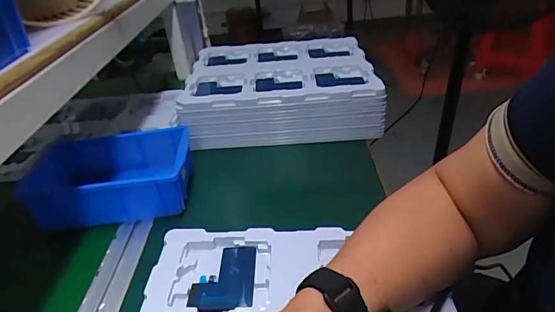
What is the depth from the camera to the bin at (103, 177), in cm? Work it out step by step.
Edge pixels: (16, 192), (191, 168)
Physical size across the view ≈ 24.0 cm
Size in pixels = √((191 − 16)² + (192 − 168)²) = 177 px
Focal length ≈ 400 px
Depth = focal length × physical size / size in pixels = 400 × 24.0 / 177 = 54.2 cm
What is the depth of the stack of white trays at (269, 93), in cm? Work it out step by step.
Edge pixels: (176, 100), (385, 86)
Physical size across the view ≈ 37.8 cm
Size in pixels = √((385 − 176)² + (100 − 86)²) = 209 px
Depth = focal length × physical size / size in pixels = 400 × 37.8 / 209 = 72.3 cm
